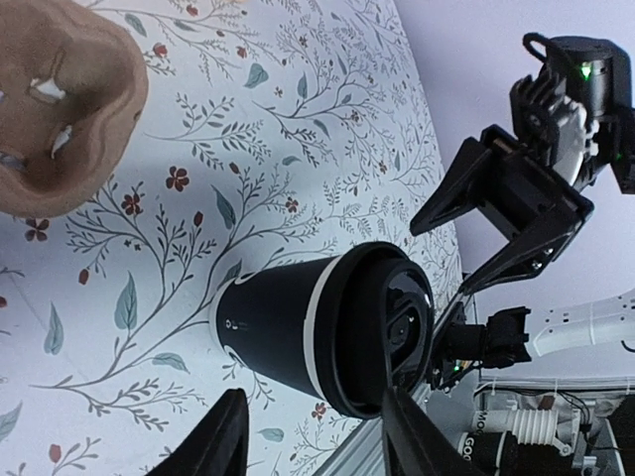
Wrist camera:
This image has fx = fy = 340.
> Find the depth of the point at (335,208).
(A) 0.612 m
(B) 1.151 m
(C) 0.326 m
(C) 0.326 m
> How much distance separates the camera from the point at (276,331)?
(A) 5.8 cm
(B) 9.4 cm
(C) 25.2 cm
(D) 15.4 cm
(D) 15.4 cm
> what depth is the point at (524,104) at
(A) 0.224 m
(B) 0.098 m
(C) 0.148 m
(C) 0.148 m
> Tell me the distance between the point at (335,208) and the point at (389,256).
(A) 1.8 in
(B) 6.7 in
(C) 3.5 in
(B) 6.7 in
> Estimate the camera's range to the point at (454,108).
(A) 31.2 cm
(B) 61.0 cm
(B) 61.0 cm
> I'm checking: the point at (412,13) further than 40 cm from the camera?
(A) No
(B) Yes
(B) Yes
